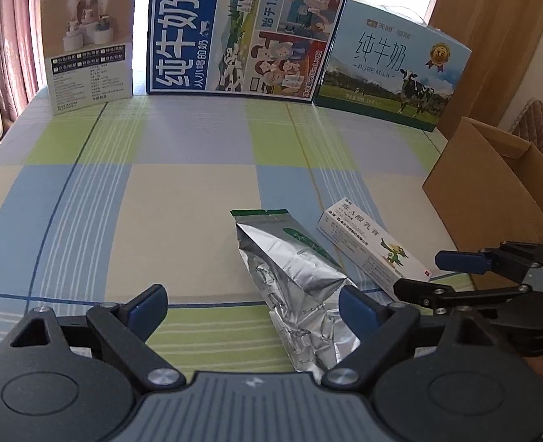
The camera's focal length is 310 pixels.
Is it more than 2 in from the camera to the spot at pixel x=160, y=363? Yes.
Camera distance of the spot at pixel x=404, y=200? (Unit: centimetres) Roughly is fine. About 39 cm.
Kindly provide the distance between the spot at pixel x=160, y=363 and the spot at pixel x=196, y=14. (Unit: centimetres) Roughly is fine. About 43 cm.
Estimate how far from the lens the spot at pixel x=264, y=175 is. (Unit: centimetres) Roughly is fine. About 36 cm.
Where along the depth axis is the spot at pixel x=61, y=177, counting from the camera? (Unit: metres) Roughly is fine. About 0.28 m.
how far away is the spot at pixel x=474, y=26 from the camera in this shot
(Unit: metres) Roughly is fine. About 0.51 m.
